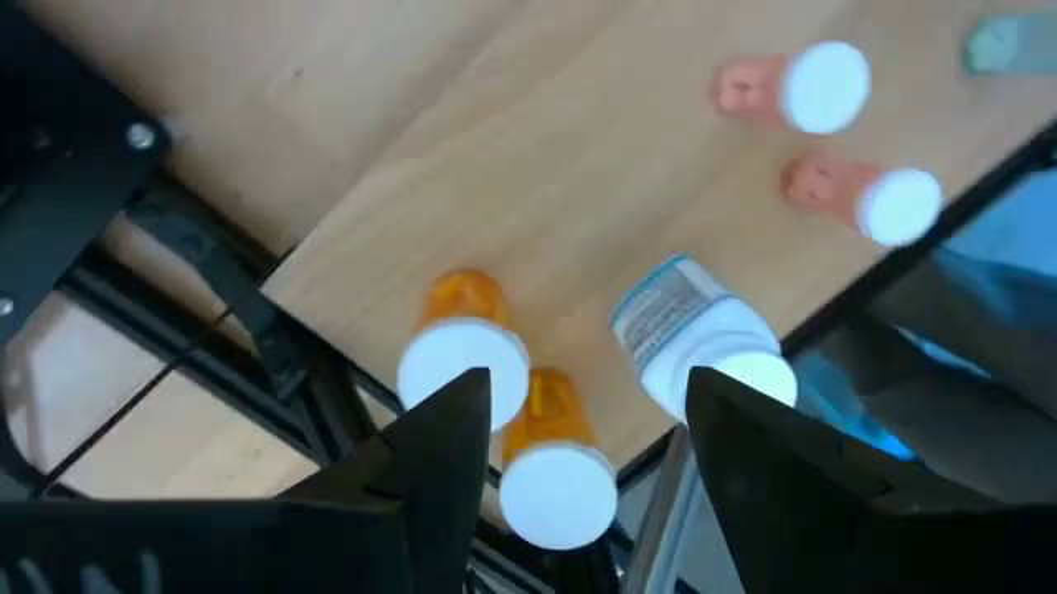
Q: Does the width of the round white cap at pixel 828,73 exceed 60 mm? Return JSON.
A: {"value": false}
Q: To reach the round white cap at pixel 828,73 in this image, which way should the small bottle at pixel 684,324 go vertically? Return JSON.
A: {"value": "up"}
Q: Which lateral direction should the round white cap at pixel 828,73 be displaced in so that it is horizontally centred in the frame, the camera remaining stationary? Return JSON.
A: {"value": "left"}
